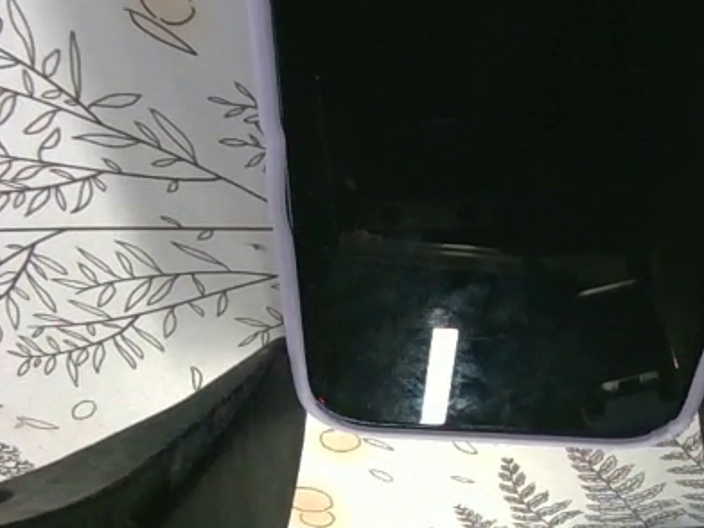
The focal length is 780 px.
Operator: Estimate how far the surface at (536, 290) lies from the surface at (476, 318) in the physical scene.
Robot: 11 millimetres
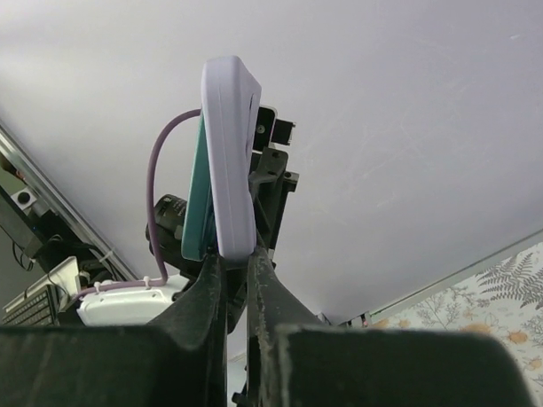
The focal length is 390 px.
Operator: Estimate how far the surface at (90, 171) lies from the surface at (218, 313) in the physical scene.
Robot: 767 millimetres
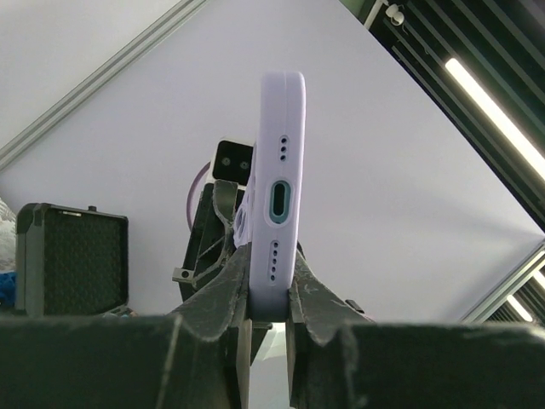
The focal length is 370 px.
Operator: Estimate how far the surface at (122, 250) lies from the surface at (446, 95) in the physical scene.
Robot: 2668 millimetres
